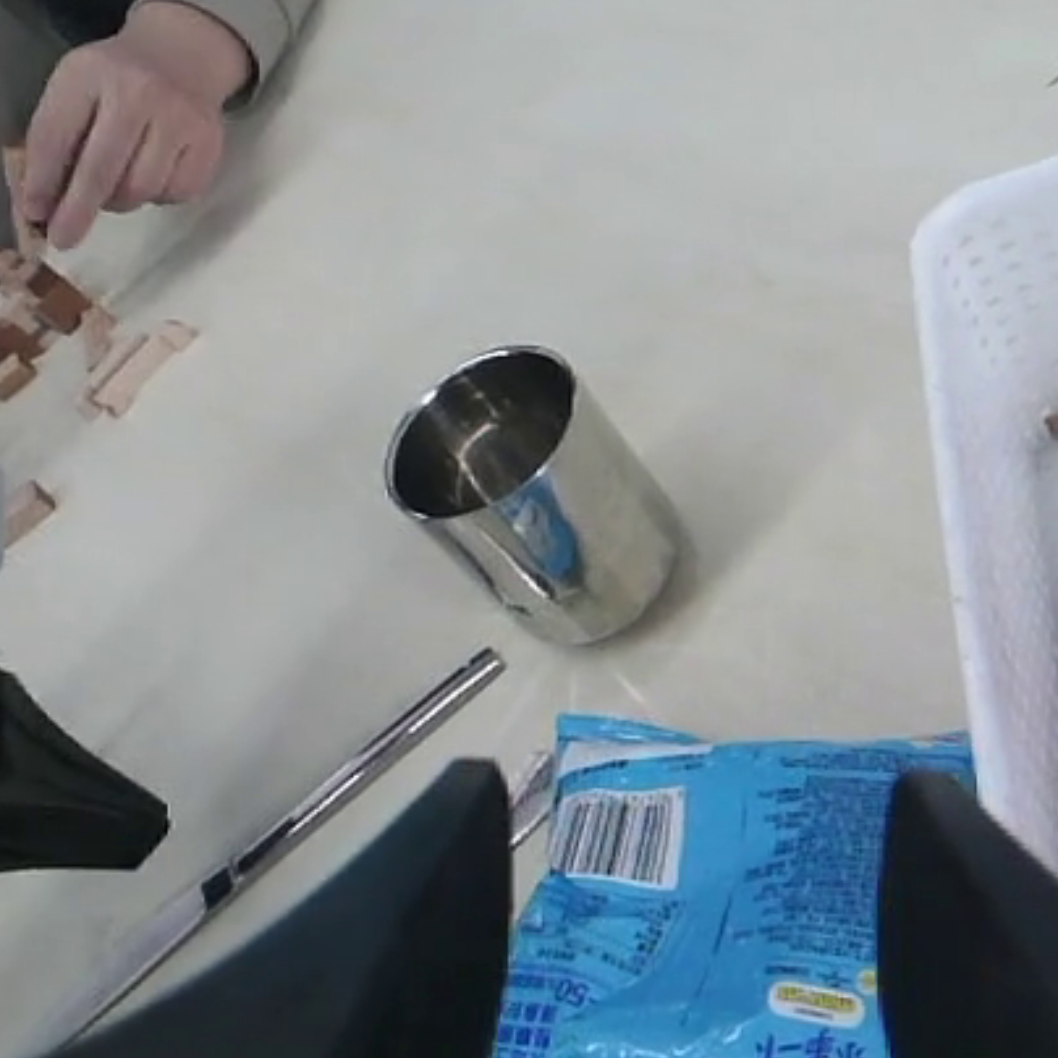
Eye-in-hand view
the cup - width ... 0.060 m
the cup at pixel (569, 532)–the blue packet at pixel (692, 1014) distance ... 0.142 m
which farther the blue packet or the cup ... The cup
